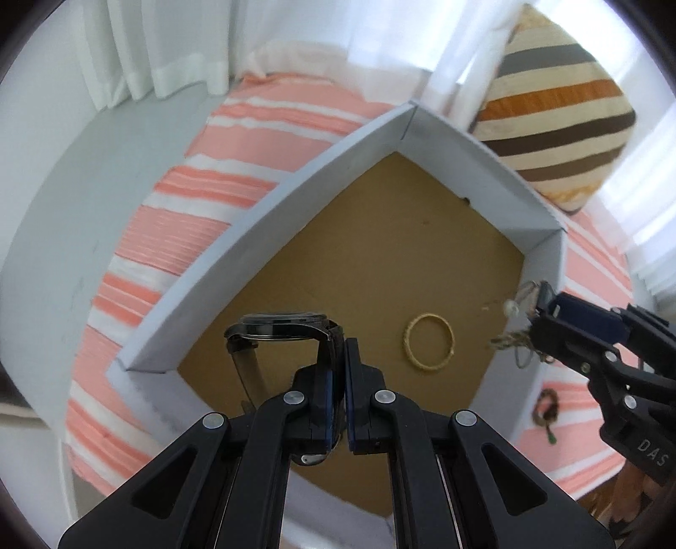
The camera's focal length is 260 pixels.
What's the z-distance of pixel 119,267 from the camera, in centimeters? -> 26.0 centimeters.
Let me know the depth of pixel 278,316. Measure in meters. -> 0.104 meters.
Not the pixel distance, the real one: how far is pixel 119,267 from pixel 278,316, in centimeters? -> 30.8 centimeters.
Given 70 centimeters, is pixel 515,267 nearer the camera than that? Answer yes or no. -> Yes.
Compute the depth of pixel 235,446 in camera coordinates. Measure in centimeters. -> 6.3 centimeters.
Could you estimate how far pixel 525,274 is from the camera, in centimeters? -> 33.2 centimeters.
